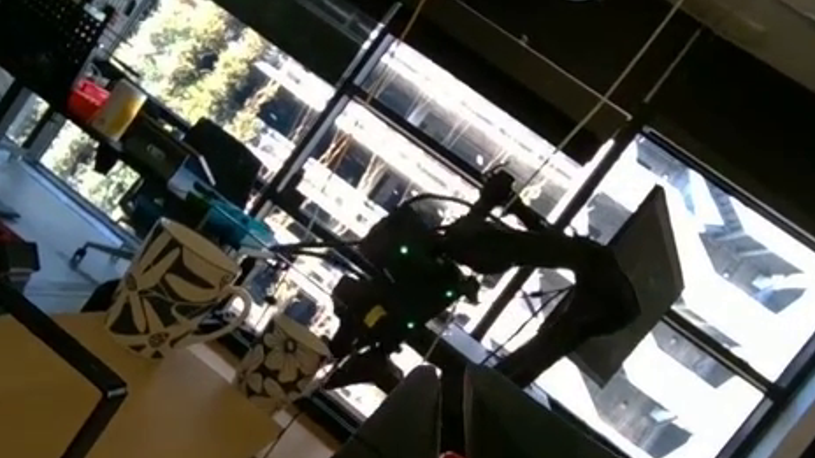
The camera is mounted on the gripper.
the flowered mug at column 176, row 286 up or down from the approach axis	down
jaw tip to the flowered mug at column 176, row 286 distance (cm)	41.9
